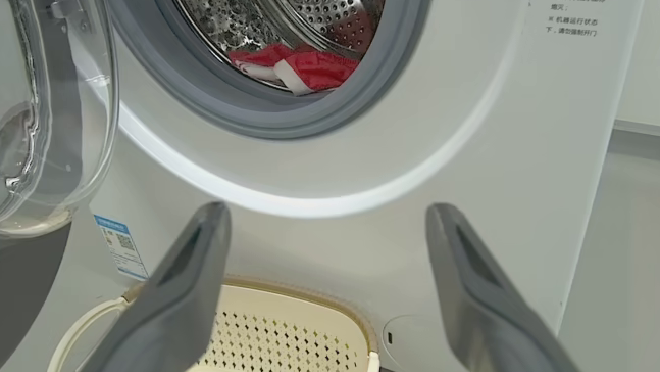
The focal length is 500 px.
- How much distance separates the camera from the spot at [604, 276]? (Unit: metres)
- 0.716 m
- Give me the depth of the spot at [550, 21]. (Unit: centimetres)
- 31.0 cm
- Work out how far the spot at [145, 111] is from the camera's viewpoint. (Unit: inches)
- 20.7 in
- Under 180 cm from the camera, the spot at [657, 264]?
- yes
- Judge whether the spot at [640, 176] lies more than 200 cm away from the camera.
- no
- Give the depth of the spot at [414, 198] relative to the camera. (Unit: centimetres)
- 41.9 cm
